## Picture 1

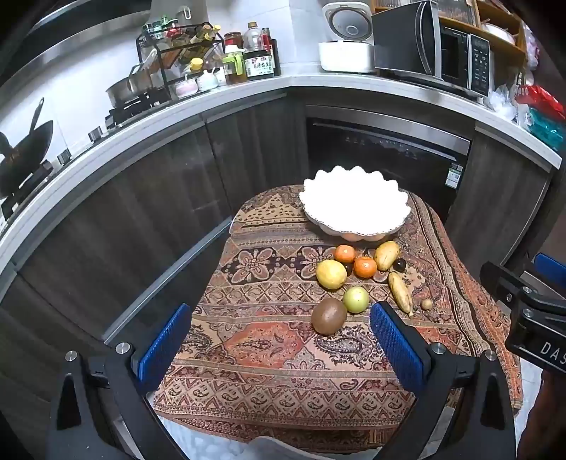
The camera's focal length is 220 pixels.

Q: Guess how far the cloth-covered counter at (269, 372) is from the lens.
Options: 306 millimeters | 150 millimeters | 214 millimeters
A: 306 millimeters
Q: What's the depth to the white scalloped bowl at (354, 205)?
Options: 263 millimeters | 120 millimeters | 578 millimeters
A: 578 millimeters
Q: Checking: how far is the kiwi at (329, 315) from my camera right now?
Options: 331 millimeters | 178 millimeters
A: 331 millimeters
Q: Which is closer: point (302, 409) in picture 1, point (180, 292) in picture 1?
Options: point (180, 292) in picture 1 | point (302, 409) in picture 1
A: point (302, 409) in picture 1
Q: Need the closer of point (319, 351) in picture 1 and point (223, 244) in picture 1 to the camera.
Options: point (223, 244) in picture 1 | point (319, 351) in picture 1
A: point (319, 351) in picture 1
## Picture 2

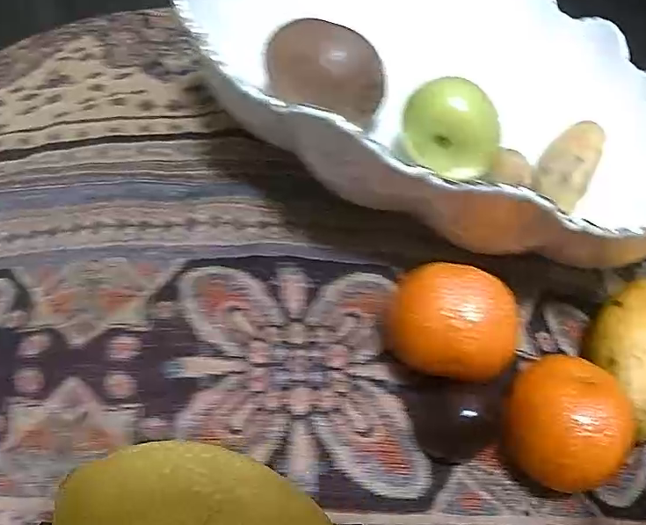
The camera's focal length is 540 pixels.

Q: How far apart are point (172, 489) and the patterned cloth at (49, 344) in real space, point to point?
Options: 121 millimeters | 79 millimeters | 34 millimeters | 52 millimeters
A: 121 millimeters
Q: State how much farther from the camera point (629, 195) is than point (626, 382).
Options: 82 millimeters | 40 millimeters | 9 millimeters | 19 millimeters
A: 82 millimeters
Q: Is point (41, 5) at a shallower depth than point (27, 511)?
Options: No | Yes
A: No
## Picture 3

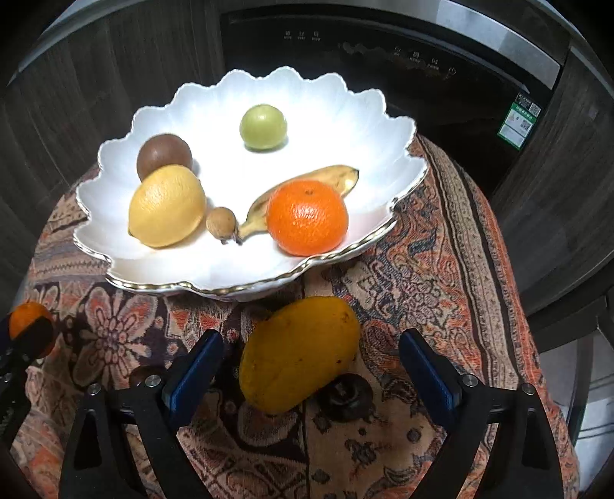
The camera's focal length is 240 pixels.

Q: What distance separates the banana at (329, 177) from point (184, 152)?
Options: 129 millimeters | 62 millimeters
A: 129 millimeters
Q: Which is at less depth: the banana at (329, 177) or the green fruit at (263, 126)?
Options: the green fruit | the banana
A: the banana
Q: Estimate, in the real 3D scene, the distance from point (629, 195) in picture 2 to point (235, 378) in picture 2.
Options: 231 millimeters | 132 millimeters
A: 231 millimeters
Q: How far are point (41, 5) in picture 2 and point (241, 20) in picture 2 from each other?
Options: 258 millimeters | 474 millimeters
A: 258 millimeters
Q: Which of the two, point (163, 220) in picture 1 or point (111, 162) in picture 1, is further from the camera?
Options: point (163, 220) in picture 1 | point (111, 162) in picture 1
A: point (163, 220) in picture 1
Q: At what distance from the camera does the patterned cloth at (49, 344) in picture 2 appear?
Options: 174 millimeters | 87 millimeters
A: 174 millimeters
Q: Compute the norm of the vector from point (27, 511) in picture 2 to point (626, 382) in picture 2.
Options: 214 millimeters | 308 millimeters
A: 214 millimeters
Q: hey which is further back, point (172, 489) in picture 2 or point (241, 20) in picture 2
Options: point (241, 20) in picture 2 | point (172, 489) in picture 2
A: point (241, 20) in picture 2
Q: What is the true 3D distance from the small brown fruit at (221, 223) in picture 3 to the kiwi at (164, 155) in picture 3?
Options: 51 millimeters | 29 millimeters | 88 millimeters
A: 88 millimeters
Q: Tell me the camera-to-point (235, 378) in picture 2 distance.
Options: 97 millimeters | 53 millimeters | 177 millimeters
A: 177 millimeters
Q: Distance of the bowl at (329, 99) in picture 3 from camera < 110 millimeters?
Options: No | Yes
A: No
